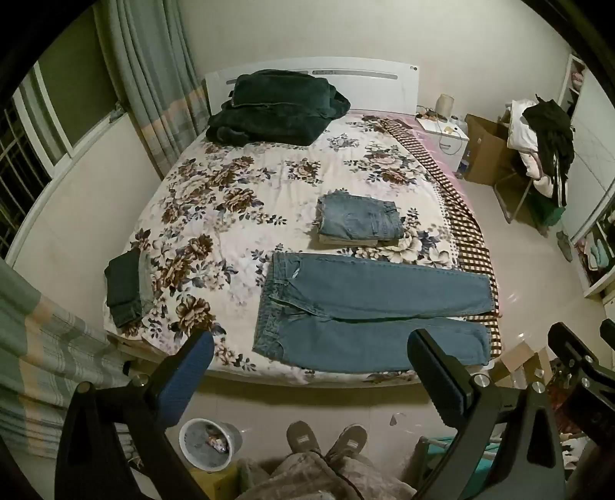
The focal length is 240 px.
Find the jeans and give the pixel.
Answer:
(369, 308)

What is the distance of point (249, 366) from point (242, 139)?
1.142 m

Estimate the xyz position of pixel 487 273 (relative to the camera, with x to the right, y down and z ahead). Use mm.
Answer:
(567, 34, 577)

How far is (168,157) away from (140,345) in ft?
4.292

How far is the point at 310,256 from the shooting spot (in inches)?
26.58

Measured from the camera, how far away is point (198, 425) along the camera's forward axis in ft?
2.227

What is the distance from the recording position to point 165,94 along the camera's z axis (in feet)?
3.672

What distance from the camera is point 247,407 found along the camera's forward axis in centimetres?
81.8

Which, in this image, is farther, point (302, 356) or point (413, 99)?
point (413, 99)

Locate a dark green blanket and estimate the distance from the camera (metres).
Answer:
[275, 108], 1.141 metres

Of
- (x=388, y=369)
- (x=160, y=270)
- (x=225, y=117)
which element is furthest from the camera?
(x=225, y=117)

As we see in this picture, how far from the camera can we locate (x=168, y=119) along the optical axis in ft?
4.038

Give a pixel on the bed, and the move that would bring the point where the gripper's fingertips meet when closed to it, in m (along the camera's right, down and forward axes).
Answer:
[215,215], offset (-0.347, -0.213, 0.709)

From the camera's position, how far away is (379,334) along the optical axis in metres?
0.545

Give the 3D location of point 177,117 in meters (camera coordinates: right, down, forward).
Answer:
(-0.978, -1.098, 1.324)

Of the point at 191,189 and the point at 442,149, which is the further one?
the point at 442,149

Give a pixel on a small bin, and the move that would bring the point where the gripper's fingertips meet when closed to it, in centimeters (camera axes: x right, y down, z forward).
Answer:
(210,448), offset (-37.9, 69.3, 51.5)

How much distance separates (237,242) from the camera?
2.467 ft

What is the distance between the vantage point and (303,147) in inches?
42.51

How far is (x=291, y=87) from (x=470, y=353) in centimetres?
159.9

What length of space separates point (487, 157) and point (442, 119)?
62.4 cm
